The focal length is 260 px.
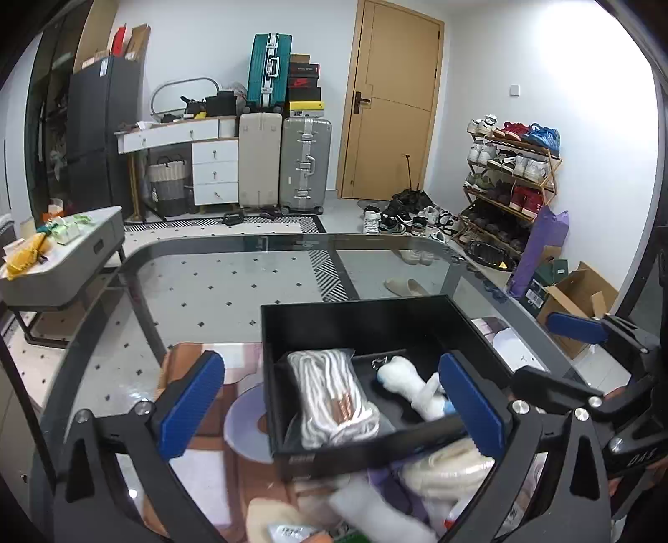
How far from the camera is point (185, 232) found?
1479mm

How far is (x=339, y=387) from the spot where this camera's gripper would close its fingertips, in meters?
0.07

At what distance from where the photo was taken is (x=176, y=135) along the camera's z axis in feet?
4.41

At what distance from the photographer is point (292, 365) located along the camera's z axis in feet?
0.67

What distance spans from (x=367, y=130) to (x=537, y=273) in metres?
1.87

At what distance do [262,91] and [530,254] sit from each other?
1979 mm

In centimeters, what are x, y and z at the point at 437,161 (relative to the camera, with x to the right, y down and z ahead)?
(108.4, -119.8, 230.4)

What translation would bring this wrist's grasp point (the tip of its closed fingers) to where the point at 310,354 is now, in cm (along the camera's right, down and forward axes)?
(-1.9, 3.2, 8.6)

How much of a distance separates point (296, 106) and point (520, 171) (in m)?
1.55

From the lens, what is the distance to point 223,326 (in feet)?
1.00

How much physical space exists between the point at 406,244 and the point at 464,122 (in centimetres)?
208.4

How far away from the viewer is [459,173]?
2006mm

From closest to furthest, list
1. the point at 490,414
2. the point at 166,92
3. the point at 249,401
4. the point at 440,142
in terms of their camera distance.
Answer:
the point at 490,414 → the point at 249,401 → the point at 166,92 → the point at 440,142

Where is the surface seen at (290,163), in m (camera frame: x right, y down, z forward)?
(-0.295, -0.808, 1.676)

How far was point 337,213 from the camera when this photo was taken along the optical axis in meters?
2.02

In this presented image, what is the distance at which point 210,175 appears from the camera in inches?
63.10

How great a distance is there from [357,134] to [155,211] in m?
1.91

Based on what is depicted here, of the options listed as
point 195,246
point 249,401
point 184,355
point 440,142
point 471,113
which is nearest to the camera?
point 249,401

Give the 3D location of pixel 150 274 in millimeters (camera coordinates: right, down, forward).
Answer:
(-332, -6, 382)

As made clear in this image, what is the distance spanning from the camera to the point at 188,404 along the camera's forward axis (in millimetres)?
71

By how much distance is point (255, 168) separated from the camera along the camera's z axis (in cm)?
165.8

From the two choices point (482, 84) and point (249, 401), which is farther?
point (482, 84)

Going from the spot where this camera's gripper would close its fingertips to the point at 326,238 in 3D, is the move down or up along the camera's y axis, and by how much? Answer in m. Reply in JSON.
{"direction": "up", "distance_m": 0.115}

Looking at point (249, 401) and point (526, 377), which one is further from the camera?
point (249, 401)

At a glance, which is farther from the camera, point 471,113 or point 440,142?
point 440,142

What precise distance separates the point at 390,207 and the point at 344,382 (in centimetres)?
200.2

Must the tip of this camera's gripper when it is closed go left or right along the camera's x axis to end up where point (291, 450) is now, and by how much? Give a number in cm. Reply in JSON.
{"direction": "left", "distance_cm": 2.0}
